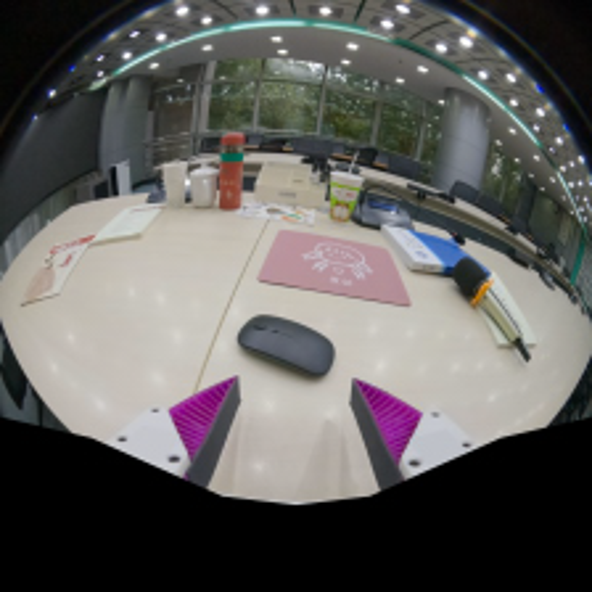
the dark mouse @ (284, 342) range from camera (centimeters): 24.9
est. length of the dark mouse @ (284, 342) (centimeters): 10.8
